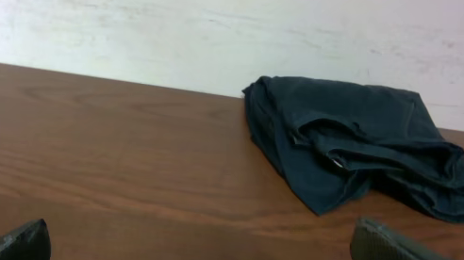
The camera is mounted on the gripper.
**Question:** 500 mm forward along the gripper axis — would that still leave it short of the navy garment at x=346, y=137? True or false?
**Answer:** false

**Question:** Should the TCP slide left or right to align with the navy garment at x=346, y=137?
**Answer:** right

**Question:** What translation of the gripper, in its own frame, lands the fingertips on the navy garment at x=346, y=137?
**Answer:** right: 171 mm, then down: 82 mm, then forward: 250 mm

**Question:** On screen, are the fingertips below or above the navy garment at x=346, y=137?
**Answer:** below

